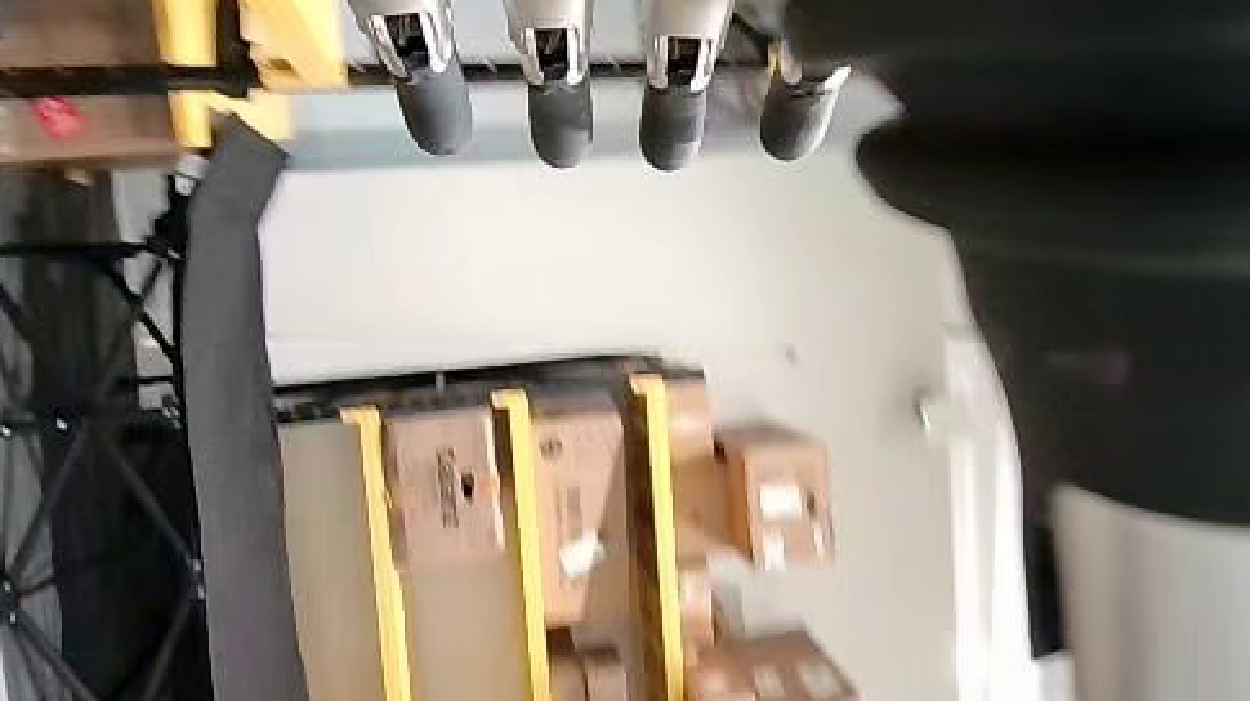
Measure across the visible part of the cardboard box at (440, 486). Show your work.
True span ≈ 20.0 cm
Edge pixels: (390, 492), (498, 481)
Span in the image = √((498 - 390)² + (492 - 481)²) = 109 px
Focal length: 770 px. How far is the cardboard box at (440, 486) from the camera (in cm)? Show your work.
Depth = focal length · true span / span in the image = 770 · 20.0 / 109 = 141.3 cm
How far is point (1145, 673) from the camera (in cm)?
5.8
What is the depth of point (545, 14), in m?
0.140
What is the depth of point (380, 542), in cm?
141.5
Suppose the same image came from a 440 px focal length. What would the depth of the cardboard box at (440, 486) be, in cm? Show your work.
Depth = focal length · true span / span in the image = 440 · 20.0 / 109 = 80.7 cm
